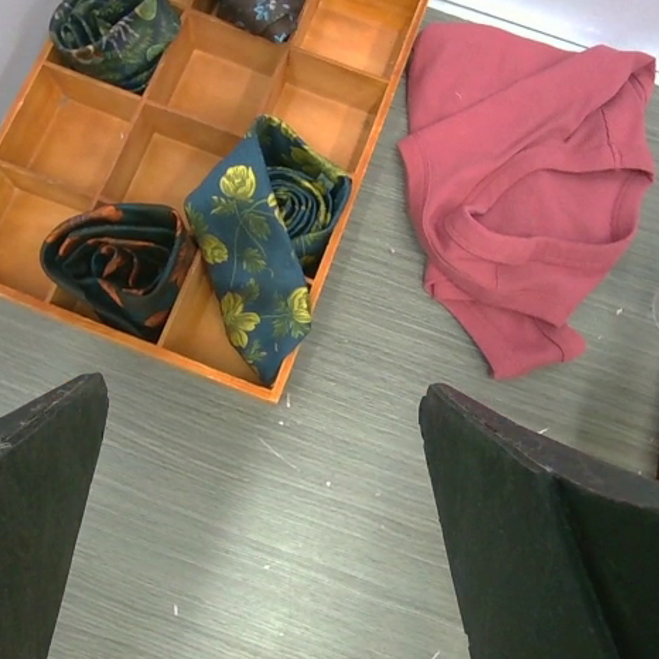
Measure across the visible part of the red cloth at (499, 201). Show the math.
Physical size ~ 18.4 cm
Edges: (407, 189), (637, 221)
Size in the image = sqrt((637 - 407)**2 + (221 - 189)**2) = 232 px
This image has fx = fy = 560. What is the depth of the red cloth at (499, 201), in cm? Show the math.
Depth = focal length * physical size / size in the image = 560 * 18.4 / 232 = 44.4 cm
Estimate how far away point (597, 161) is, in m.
0.44
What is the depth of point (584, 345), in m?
0.41
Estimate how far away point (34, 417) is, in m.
0.11
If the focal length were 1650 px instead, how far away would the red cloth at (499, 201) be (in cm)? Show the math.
Depth = focal length * physical size / size in the image = 1650 * 18.4 / 232 = 130.9 cm
